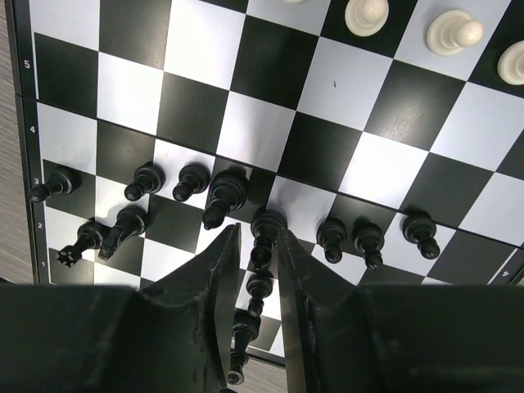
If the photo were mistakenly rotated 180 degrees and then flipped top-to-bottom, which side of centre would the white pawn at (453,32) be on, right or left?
left
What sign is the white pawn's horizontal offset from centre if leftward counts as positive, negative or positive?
negative
